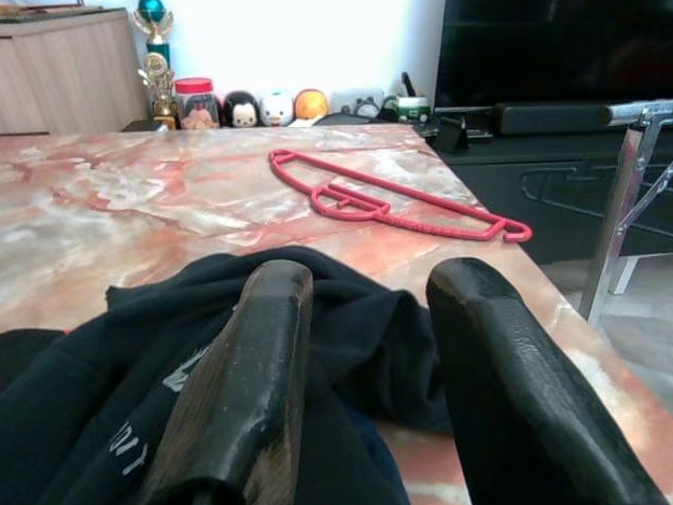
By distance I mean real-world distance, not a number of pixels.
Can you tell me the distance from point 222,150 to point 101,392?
509mm

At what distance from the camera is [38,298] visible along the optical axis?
347 mm

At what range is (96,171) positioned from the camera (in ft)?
1.937

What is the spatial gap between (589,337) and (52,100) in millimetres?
892

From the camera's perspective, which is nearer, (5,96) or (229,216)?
(229,216)

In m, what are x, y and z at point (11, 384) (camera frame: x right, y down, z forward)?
(-0.141, 0.058, 0.190)

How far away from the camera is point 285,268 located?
94 mm

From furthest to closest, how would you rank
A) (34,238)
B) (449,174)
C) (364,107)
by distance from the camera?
(364,107) > (449,174) > (34,238)

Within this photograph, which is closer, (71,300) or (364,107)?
(71,300)

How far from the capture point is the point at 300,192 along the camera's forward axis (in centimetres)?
51.9

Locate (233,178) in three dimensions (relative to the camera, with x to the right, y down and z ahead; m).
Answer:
(-0.133, -0.095, 0.558)

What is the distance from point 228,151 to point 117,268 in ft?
1.037

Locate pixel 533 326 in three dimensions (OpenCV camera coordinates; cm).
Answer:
(3.2, 1.2, 7.0)

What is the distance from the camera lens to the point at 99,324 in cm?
21.2

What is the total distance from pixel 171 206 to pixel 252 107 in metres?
0.813

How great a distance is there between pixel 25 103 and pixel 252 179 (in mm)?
484

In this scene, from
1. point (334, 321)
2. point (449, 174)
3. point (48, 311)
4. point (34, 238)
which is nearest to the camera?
point (334, 321)

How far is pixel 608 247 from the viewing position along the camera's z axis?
53.6 cm

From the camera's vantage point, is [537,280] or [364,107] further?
[364,107]

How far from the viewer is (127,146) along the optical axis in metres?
0.679

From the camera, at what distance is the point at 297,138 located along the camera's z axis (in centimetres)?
70.5

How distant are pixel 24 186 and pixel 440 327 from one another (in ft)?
2.057

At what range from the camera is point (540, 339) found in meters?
0.067
